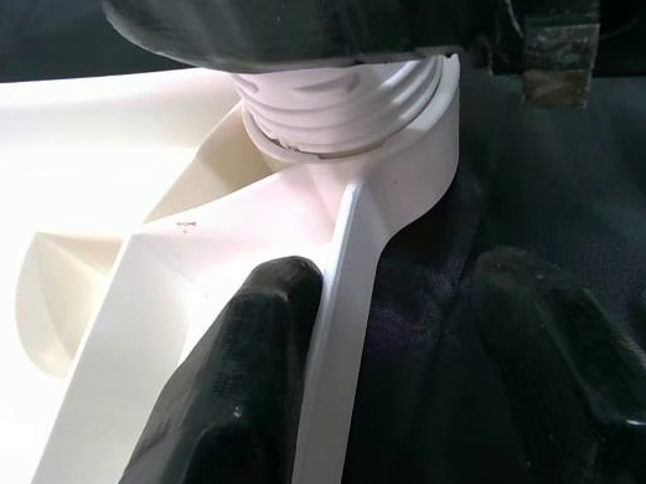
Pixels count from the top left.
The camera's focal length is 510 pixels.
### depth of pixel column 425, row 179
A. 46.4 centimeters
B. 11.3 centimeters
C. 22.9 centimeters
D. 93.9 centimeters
B

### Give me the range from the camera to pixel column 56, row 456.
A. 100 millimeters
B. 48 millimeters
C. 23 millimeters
A

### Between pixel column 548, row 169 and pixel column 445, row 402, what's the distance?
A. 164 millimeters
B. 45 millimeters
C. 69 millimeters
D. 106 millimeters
C

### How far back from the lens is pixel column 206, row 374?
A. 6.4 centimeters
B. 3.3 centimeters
A

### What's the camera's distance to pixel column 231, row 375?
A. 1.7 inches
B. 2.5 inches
B

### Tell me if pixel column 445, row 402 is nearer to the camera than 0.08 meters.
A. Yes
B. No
B

